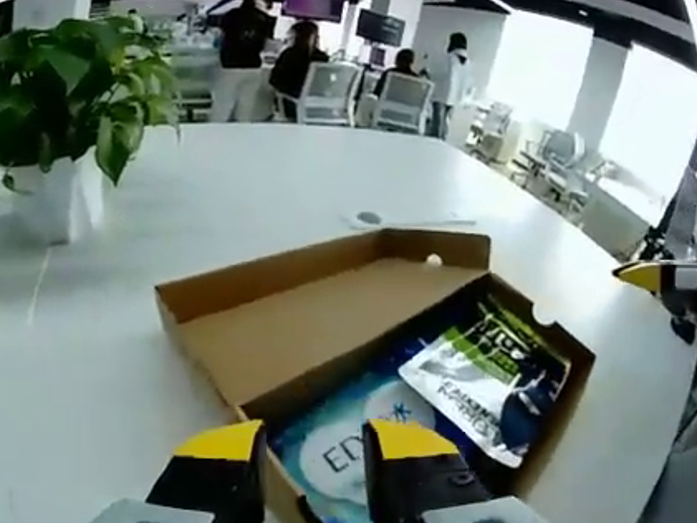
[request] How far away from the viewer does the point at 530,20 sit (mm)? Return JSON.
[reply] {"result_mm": 4075}
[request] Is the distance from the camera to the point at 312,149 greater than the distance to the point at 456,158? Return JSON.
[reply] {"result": false}
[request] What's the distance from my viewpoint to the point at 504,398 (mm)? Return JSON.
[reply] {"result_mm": 245}
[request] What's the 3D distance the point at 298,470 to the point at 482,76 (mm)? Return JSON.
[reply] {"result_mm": 6297}
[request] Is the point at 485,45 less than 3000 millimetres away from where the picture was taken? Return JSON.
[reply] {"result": false}
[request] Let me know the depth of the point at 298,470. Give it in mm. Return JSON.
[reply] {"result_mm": 203}
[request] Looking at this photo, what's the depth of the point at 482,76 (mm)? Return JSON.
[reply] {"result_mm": 5051}
